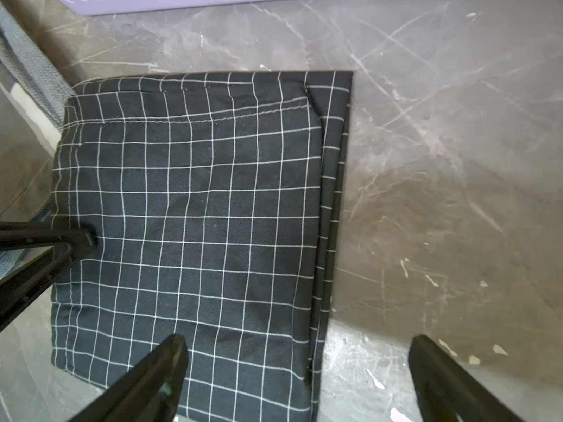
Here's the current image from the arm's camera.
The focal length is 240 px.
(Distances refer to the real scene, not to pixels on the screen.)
**Question:** What's the as-the-crow-flies distance from the spot at pixel 356,82 to the spot at pixel 300,282? Tell me briefly.
**Answer:** Just about 12.0 cm.

**Question:** Which is closest to the camera between the spot at pixel 400,136 and the spot at pixel 70,326? Tell me briefly.
**Answer:** It's the spot at pixel 400,136.

**Question:** Which one is deeper in the image, the spot at pixel 51,308 or the spot at pixel 356,82? Tell me briefly.
**Answer:** That would be the spot at pixel 51,308.

**Question:** If I'm looking through this camera, how far away is the spot at pixel 132,336? Tell me briefly.
**Answer:** About 17.2 cm.

